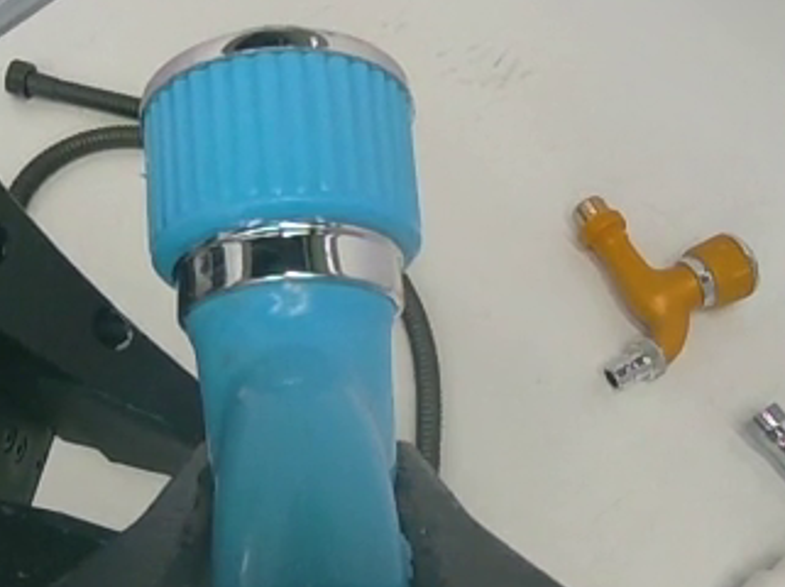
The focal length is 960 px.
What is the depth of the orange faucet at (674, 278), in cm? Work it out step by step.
Actual span ≈ 7.3 cm
Opposite edges: (616, 290), (753, 264)
Apparent span = sqrt((753 - 616)^2 + (290 - 264)^2) = 139 px
Depth = focal length * actual span / apparent span = 960 * 7.3 / 139 = 50.4 cm
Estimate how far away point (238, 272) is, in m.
0.120
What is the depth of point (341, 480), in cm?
10.6
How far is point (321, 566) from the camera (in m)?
0.101
